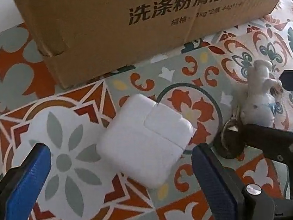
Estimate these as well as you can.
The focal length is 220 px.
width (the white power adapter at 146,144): 4.3 cm
